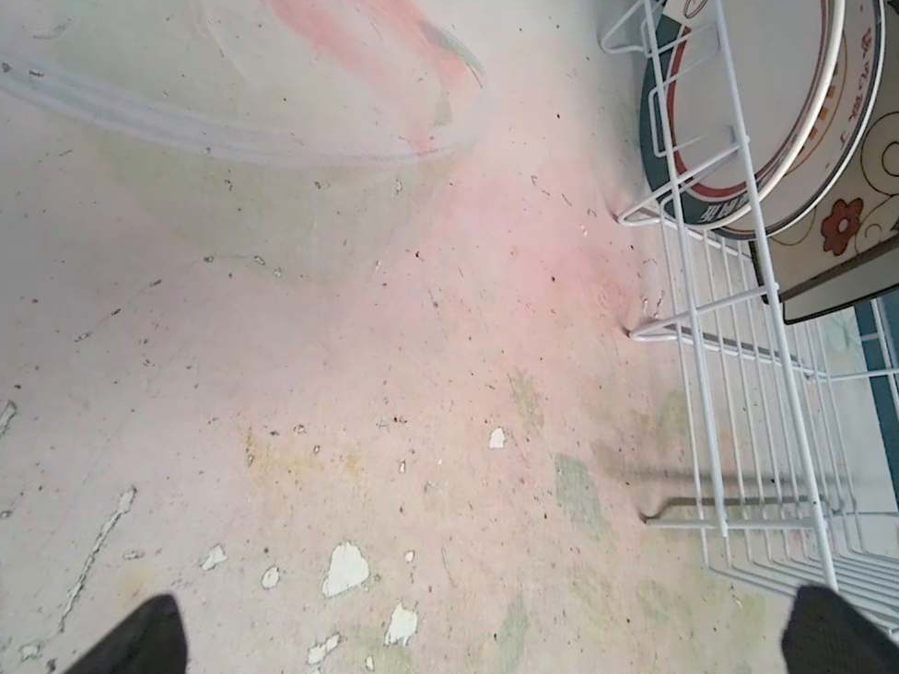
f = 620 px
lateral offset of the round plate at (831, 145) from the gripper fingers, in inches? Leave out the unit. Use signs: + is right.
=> +7.8
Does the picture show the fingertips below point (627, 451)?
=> yes
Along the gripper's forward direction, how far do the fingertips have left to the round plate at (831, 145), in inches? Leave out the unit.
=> 11.0
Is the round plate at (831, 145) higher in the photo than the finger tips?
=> yes
